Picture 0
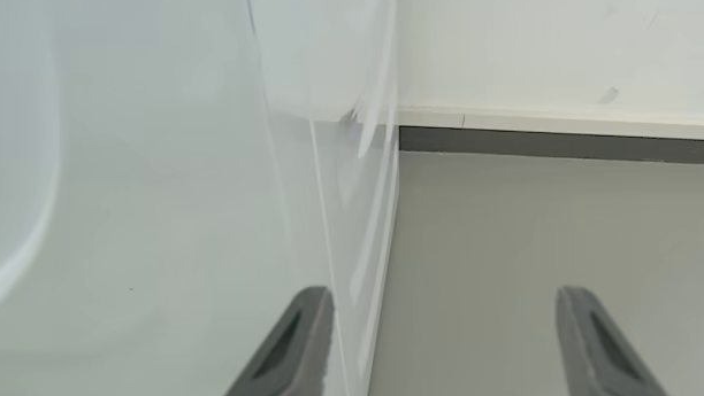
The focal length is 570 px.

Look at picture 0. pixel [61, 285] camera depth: 0.29 m
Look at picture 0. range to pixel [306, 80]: 0.27 m
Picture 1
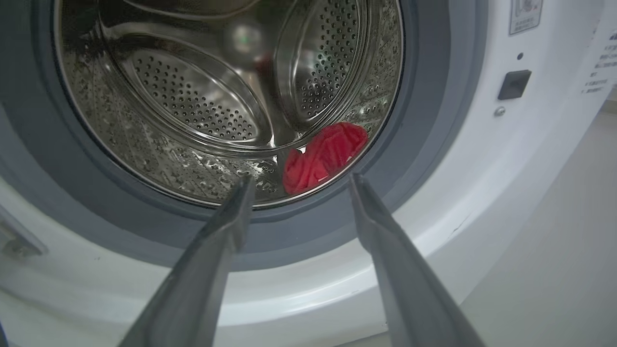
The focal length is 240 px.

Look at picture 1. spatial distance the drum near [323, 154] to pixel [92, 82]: 0.41 m
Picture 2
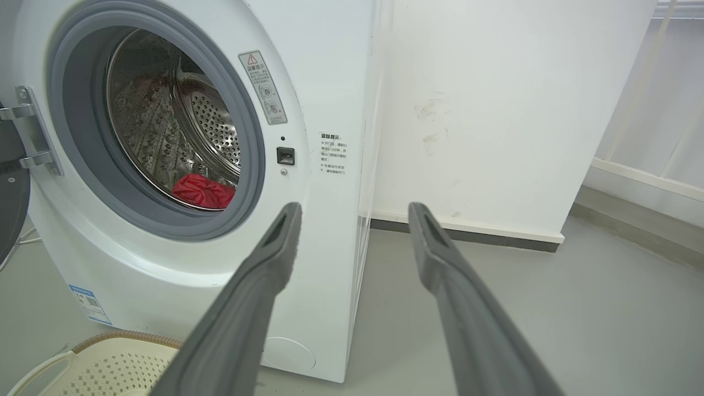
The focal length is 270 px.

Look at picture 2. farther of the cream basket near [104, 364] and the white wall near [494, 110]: the white wall
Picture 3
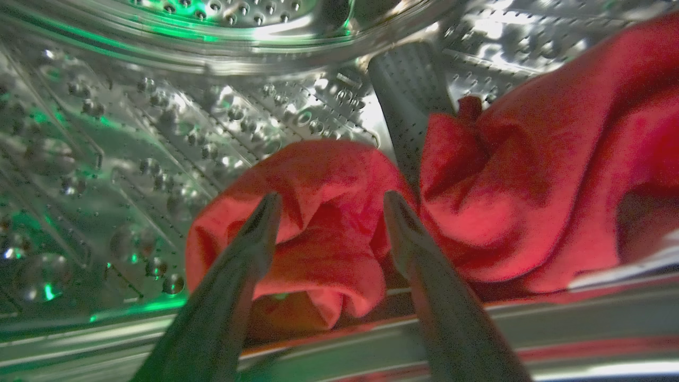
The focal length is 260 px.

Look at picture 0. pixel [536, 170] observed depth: 0.85 m
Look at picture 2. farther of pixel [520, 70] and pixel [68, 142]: pixel [520, 70]
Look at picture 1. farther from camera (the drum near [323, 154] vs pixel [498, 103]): the drum near [323, 154]
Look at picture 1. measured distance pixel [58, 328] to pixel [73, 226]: 0.15 m
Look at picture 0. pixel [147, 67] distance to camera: 0.21 m
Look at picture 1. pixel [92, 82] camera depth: 0.39 m
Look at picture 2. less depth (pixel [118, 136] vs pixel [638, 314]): pixel [118, 136]
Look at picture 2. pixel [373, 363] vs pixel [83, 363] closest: pixel [83, 363]
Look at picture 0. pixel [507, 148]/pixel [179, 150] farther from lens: pixel [507, 148]
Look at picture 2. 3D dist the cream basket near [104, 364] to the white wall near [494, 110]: 1.08 m
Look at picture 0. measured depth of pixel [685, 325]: 0.59 m
